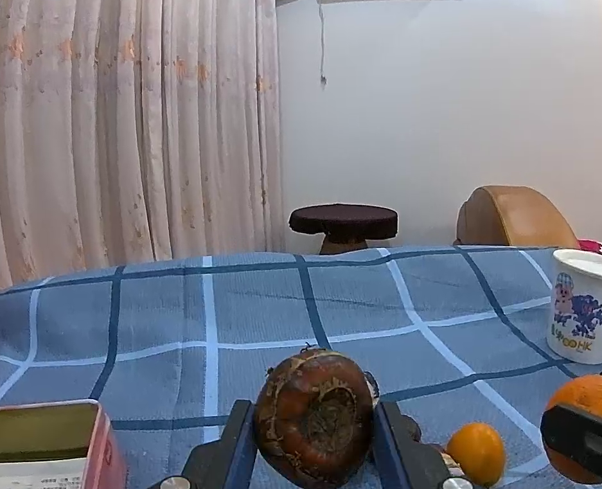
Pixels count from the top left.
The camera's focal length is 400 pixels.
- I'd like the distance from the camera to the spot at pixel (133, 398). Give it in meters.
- 0.28 metres.
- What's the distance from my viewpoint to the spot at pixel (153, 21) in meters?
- 1.34 metres.
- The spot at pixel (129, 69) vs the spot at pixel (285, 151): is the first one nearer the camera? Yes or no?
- Yes.
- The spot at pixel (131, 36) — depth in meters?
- 1.21 metres.
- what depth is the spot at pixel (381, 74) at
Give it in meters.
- 2.39 metres.
